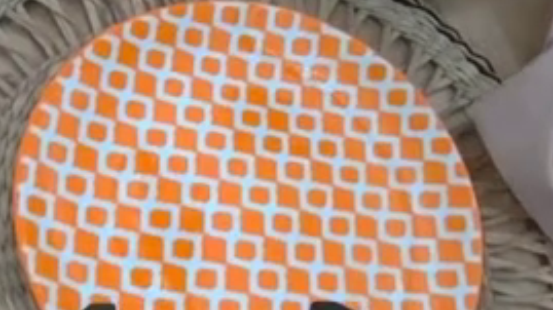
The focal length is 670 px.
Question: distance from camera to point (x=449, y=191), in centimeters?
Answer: Estimated at 33.9 cm.

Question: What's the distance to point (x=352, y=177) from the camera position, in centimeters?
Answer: Its depth is about 33.1 cm.

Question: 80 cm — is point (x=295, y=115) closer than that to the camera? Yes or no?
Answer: yes

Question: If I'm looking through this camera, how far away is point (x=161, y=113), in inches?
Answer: About 12.2 in.

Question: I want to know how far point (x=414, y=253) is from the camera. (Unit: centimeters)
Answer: About 32.1 cm.

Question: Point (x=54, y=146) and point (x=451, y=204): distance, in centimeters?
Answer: Just about 18.8 cm.

